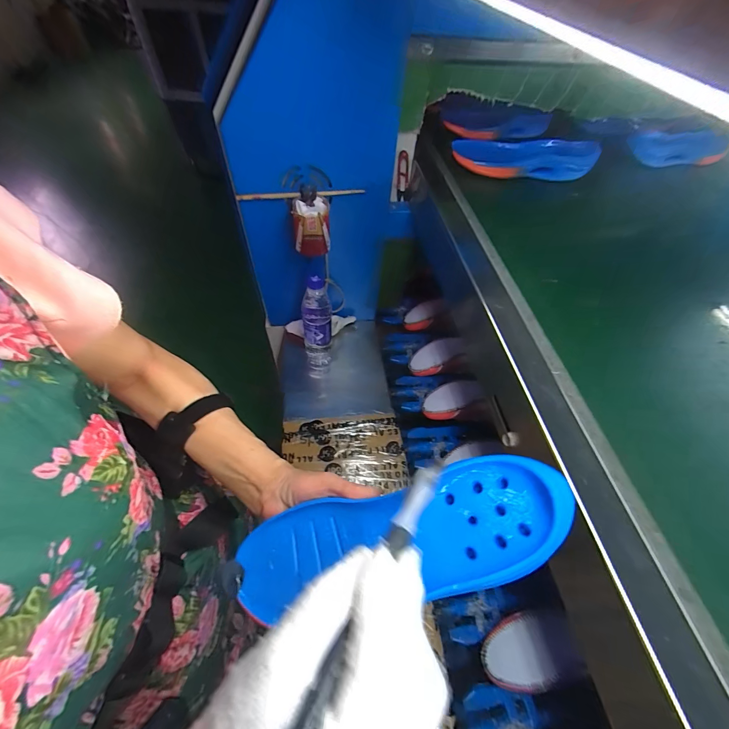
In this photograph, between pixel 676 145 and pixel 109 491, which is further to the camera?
pixel 676 145

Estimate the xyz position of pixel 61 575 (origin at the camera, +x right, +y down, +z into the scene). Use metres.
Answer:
(-0.150, 0.104, 0.163)

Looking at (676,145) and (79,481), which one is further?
(676,145)

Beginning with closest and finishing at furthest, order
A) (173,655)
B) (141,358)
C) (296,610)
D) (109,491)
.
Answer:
1. (296,610)
2. (109,491)
3. (173,655)
4. (141,358)

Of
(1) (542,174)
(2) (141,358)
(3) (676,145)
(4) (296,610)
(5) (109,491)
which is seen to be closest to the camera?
(4) (296,610)

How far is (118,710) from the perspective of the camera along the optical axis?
0.845 ft

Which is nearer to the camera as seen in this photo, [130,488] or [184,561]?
[130,488]

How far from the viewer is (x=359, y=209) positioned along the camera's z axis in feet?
2.639

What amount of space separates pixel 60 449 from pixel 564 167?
73.4 centimetres

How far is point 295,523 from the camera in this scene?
0.289 meters

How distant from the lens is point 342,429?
68.5 cm

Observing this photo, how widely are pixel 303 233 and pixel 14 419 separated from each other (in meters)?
0.499

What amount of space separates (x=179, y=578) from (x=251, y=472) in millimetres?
109

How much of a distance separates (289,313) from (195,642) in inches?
25.69

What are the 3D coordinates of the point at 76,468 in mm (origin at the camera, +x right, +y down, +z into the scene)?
(-154, 55, 176)

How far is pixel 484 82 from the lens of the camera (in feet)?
1.677

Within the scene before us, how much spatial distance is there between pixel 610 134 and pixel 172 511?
953mm

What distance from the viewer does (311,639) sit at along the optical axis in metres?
0.154

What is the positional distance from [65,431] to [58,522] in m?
0.045

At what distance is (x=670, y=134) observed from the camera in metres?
0.621

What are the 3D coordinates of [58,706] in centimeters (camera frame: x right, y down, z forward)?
(-15.7, 17.5, 16.9)

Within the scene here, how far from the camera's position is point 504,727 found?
468mm

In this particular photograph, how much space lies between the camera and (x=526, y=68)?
0.495m
